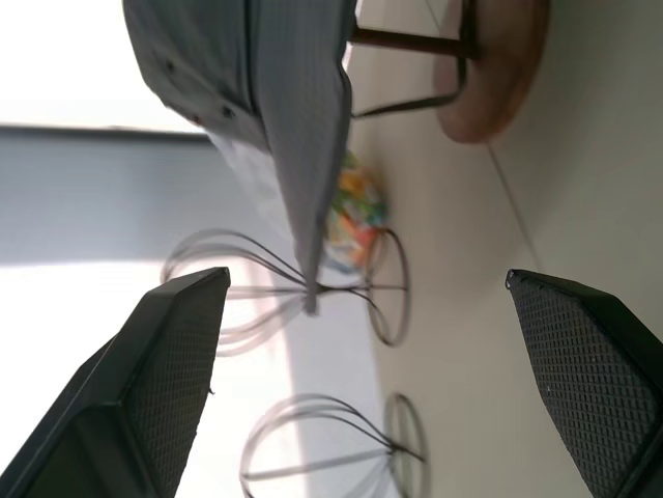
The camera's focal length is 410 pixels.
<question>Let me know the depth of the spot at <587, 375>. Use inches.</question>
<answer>Approx. 2.9 in</answer>
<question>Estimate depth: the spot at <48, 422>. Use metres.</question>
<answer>Approx. 0.055 m</answer>
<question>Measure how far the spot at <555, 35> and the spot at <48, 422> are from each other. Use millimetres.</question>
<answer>Approx. 281 mm</answer>
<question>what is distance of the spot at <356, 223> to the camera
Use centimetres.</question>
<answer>Approx. 53.3 cm</answer>
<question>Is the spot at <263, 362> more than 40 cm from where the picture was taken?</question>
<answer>Yep</answer>
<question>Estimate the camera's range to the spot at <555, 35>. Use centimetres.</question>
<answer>Approx. 22.9 cm</answer>
